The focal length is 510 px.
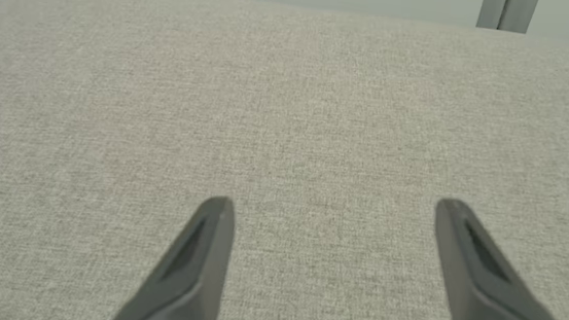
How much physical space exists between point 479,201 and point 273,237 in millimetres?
100

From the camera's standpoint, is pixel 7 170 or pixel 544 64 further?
pixel 544 64

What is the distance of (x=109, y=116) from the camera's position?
0.271 metres

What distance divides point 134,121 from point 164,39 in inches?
4.01

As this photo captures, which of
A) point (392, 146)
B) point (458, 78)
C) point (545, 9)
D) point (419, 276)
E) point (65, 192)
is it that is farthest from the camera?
point (545, 9)

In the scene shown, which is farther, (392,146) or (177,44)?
(177,44)

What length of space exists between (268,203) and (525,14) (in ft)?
2.030

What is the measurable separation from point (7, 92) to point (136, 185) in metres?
0.117

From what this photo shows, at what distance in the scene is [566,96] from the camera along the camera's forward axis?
1.023 ft

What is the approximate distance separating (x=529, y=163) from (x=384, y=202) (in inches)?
3.48

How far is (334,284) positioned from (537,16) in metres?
0.648

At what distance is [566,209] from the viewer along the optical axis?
0.747 ft

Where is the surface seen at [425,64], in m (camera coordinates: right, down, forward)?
(0.097, -0.065, 0.338)

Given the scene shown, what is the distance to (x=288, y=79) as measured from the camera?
0.310m

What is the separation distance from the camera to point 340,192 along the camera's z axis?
0.759ft

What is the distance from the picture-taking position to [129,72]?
30.9 cm

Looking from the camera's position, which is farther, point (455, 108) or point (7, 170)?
point (455, 108)

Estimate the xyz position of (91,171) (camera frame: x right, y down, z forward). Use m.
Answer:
(-0.088, 0.005, 0.238)

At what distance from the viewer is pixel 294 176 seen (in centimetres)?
23.8

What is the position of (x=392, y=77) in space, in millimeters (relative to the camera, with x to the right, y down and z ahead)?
(70, -53, 319)

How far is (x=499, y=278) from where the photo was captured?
0.078 m

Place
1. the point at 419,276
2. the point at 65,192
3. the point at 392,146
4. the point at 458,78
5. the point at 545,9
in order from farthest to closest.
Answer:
the point at 545,9 → the point at 458,78 → the point at 392,146 → the point at 65,192 → the point at 419,276

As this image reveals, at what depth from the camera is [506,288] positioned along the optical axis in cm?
7.6
